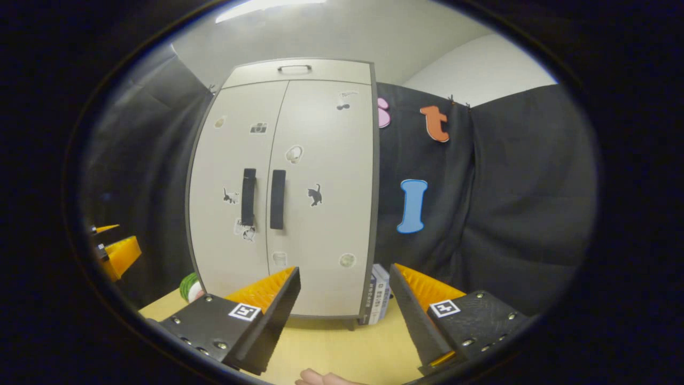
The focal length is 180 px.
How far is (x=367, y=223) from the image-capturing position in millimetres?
413

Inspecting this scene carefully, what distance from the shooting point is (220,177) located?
1.236 ft

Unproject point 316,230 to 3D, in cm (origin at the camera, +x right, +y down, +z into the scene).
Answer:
(-6.4, 9.3, 40.4)

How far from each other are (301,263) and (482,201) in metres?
0.960

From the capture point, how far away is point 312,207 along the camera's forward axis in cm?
40.1

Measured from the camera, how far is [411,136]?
85.2cm

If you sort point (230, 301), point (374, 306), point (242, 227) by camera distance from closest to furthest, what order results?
point (230, 301) → point (242, 227) → point (374, 306)

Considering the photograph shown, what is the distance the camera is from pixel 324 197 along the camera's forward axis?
40.2 cm

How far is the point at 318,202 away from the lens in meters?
0.402

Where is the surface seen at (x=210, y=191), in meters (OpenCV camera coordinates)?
(-0.370, -0.016, 0.374)

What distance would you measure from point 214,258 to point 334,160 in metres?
0.481

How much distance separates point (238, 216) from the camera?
384mm

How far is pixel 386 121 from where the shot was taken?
2.783 feet

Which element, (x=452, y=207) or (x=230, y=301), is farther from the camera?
(x=452, y=207)

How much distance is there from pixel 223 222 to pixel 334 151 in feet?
1.208

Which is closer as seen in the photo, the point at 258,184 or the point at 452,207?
the point at 258,184

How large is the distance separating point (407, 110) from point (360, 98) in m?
0.617

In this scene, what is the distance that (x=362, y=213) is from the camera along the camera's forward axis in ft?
1.351

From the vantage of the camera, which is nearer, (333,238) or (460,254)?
(333,238)

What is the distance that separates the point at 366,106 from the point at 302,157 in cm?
23.9

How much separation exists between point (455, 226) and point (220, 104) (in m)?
1.314

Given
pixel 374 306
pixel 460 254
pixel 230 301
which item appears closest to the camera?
pixel 230 301

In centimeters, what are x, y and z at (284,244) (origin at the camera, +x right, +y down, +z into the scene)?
(-14.9, 13.5, 39.7)
